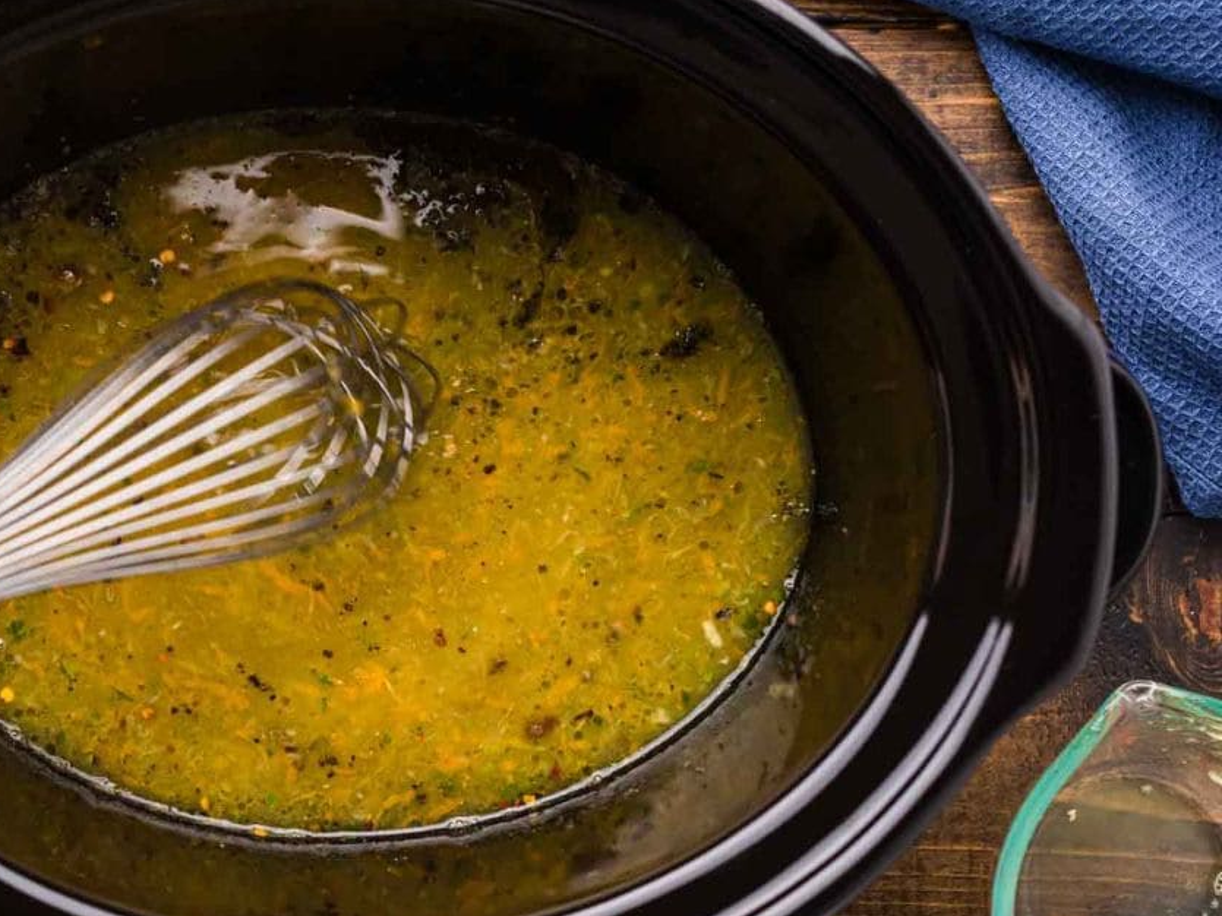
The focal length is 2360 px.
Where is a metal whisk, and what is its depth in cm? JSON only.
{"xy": [123, 485], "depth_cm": 59.6}
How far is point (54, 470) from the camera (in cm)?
55.2
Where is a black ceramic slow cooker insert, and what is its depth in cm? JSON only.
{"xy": [514, 47], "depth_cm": 56.2}
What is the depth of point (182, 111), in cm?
60.0
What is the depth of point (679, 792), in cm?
59.5
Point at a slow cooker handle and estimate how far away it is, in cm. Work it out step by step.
Position in the image: (1134, 476)
Edges: (1115, 359), (1127, 581)
Apparent span = √((1127 − 1115)² + (581 − 359)²) = 222 px
Real span ≈ 5.0 cm
Distance = focal length × real span / apparent span = 2360 × 5.0 / 222 = 53.2 cm
